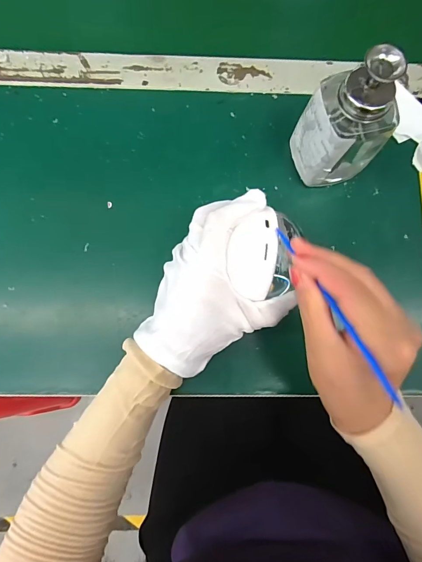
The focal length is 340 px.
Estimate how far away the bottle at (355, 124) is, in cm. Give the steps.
Opposite edges: (402, 52), (303, 182)
True size ≈ 13.4 cm
Apparent size = √((402 − 303)² + (182 − 52)²) = 163 px
Depth = focal length × true size / apparent size = 340 × 13.4 / 163 = 28.0 cm
